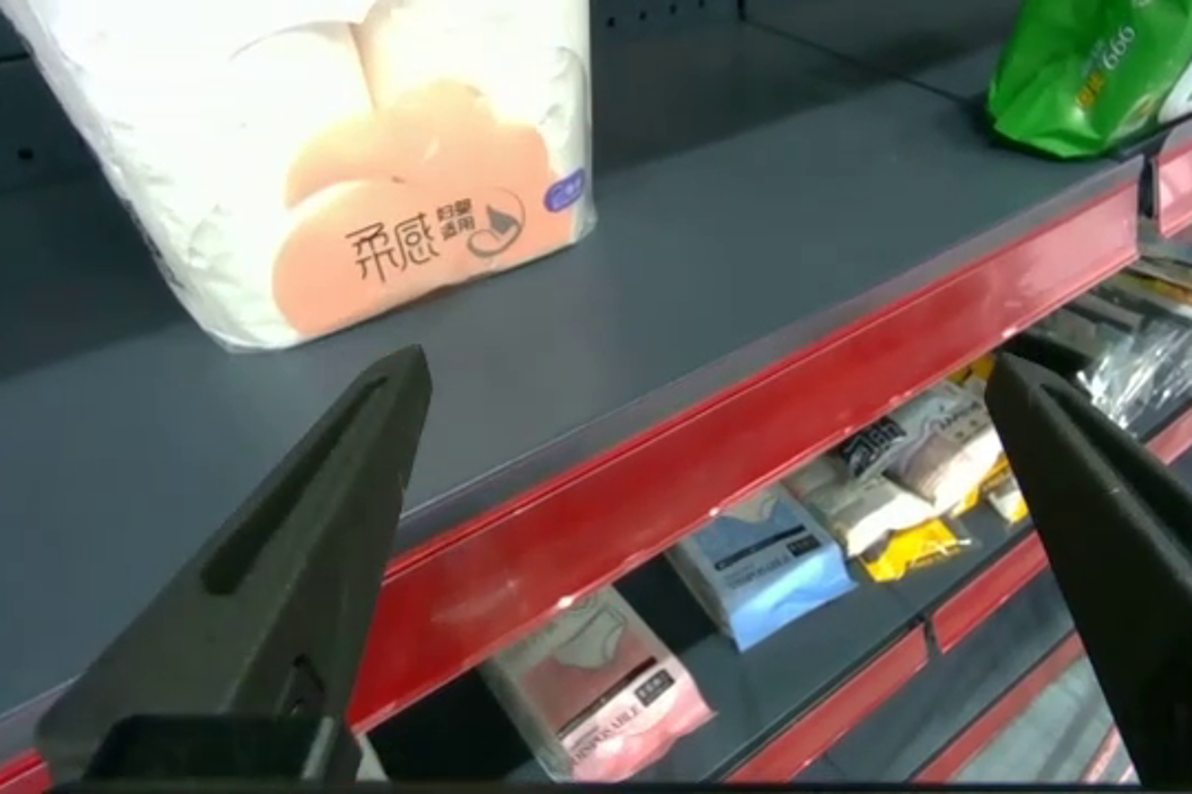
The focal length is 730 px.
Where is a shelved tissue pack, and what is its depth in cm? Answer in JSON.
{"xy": [338, 142], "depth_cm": 22.6}
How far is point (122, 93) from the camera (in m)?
0.191
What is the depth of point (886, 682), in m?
0.645
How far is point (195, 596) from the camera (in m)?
0.076
